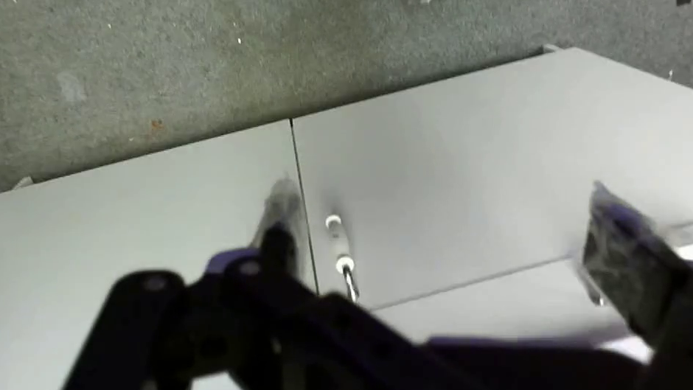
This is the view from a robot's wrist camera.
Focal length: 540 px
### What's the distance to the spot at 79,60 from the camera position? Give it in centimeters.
About 109.1 cm.

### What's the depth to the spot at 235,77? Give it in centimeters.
I'd estimate 113.9 cm.

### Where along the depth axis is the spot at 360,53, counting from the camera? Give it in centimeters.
Approximately 114.6 cm.

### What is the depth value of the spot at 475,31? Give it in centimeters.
About 115.1 cm from the camera.

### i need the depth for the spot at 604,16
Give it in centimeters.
116.5 cm, roughly.

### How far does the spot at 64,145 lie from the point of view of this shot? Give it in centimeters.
Somewhere near 116.0 cm.

